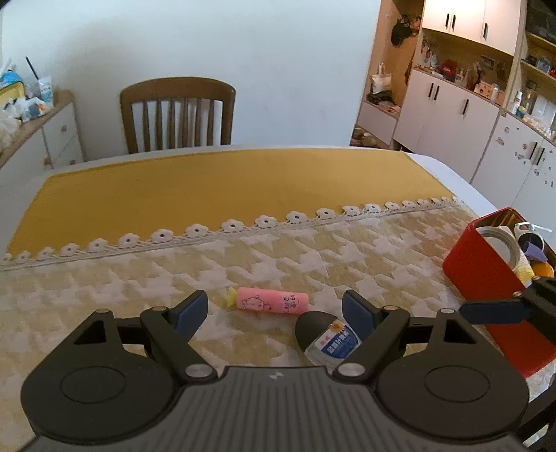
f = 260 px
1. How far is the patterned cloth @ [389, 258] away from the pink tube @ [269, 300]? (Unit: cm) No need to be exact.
It comes to 14 centimeters.
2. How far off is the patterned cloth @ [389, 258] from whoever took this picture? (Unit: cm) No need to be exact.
Roughly 25 centimeters from the viewpoint.
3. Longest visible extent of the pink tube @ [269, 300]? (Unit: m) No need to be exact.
around 0.05 meters
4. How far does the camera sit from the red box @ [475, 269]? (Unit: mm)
Looks like 207 millimeters.
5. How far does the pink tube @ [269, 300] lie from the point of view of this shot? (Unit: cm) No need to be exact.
Depth: 18 centimeters.
